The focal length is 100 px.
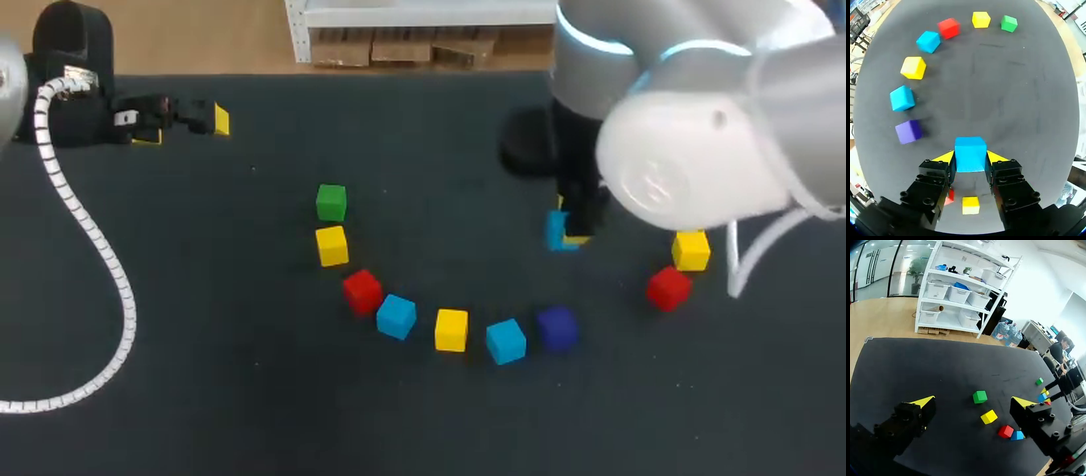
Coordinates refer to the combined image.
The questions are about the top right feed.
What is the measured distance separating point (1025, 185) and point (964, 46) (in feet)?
0.70

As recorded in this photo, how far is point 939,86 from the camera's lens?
16.2 cm

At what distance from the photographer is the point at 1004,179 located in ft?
0.20

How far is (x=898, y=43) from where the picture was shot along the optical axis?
156 millimetres

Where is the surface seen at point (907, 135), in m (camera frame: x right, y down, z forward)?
(-0.089, 0.026, 0.132)

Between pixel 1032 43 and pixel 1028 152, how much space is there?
0.25m

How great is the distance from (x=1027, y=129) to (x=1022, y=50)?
0.17 m

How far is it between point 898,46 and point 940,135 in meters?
0.22

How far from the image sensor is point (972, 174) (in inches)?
6.57

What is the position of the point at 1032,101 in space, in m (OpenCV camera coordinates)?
(0.120, -0.030, 0.168)

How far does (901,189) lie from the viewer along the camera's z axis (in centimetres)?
16.4

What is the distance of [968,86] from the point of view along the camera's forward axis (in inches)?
6.44

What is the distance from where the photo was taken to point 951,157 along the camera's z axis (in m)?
0.09

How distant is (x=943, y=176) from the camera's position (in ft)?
0.22
